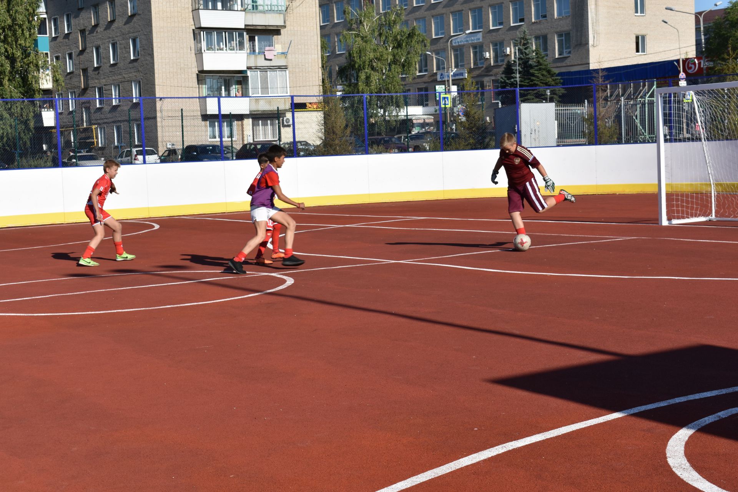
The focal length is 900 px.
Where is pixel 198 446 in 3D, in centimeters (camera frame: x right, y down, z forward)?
(-104, 122, 550)

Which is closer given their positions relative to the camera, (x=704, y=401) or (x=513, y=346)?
(x=704, y=401)

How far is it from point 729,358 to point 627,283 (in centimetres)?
393

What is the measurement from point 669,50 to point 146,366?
79.2m

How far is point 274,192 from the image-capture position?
13.4 metres

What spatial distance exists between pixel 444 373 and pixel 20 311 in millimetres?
5820

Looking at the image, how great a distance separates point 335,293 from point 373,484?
6.35 meters

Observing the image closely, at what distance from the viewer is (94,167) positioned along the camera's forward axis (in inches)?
973

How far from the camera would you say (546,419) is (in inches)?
227

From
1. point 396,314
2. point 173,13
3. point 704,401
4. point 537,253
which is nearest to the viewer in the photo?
point 704,401

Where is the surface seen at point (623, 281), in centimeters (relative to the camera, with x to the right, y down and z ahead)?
(316, 44, 1122)

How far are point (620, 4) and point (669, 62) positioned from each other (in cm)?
1312

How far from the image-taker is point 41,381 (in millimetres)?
7230

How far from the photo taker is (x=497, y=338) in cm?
827

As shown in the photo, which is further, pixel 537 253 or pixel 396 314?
pixel 537 253

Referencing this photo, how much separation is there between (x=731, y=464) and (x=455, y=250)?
10315mm

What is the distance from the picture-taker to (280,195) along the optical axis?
43.0ft

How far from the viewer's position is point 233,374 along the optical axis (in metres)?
7.27

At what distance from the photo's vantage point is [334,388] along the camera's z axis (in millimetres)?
6777

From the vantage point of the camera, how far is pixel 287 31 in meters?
64.5

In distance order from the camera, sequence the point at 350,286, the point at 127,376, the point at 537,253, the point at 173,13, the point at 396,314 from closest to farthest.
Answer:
the point at 127,376
the point at 396,314
the point at 350,286
the point at 537,253
the point at 173,13

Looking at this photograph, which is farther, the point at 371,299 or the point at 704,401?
the point at 371,299

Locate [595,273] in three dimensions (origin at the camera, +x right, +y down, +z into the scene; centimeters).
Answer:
(301, 36, 1202)
